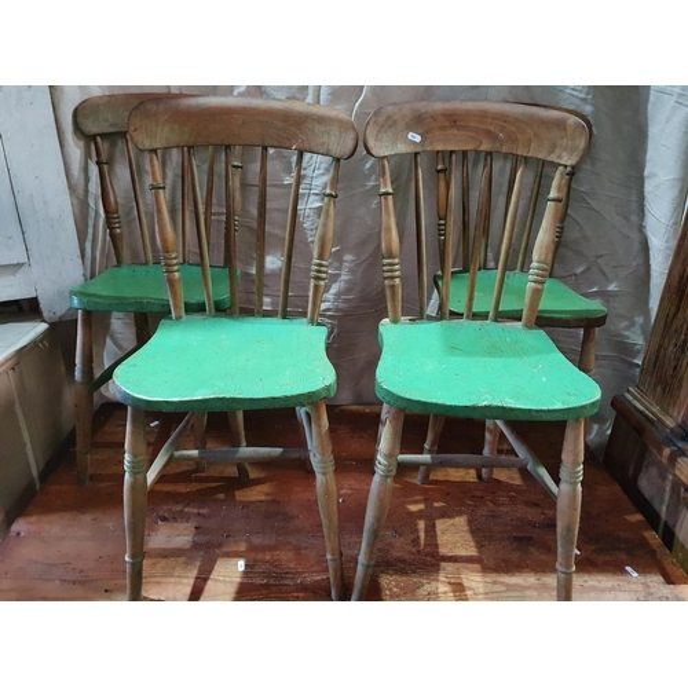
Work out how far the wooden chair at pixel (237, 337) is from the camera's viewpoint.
I'd estimate 151.9 cm.
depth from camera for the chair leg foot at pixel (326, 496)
Depth: 144.7 cm.
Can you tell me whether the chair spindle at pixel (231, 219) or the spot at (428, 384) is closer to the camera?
The spot at (428, 384) is the nearer one.
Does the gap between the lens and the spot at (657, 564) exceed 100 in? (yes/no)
No.
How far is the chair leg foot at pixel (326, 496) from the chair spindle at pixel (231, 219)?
About 55.2 cm apart.
